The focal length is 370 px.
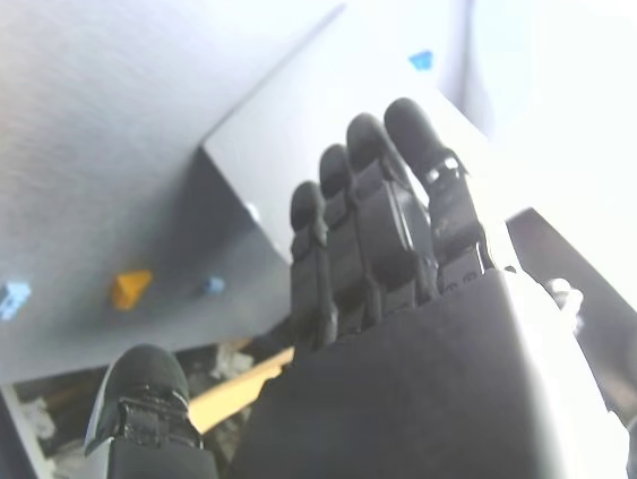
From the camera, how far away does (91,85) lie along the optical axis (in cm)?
20.5

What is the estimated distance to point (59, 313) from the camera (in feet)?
1.147

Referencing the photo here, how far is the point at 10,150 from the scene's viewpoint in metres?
0.205

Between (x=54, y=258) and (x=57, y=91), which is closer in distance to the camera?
(x=57, y=91)

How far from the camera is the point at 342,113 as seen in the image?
24.8 cm

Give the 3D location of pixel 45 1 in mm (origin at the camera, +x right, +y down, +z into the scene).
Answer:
(-115, -100, 165)

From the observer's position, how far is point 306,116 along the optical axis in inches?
10.10

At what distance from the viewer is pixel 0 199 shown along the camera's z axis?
0.224m

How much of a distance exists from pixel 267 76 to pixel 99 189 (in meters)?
0.140

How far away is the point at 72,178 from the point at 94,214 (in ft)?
0.137

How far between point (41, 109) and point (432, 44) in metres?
0.317

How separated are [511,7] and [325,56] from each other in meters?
0.177

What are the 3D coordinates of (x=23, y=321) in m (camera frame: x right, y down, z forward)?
(-0.258, 0.071, 0.327)

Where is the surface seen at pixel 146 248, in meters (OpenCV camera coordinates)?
(-0.158, 0.009, 0.349)

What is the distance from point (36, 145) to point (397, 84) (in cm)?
21.1

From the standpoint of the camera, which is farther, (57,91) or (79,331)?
(79,331)

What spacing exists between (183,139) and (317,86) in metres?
0.101

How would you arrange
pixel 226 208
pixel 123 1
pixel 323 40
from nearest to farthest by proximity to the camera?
pixel 123 1 → pixel 323 40 → pixel 226 208

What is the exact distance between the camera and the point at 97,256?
319 mm

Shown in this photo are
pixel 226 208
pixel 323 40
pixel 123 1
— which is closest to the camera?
pixel 123 1

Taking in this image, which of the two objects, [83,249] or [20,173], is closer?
[20,173]

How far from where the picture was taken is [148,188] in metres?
0.291

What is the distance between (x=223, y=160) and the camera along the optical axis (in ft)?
0.898
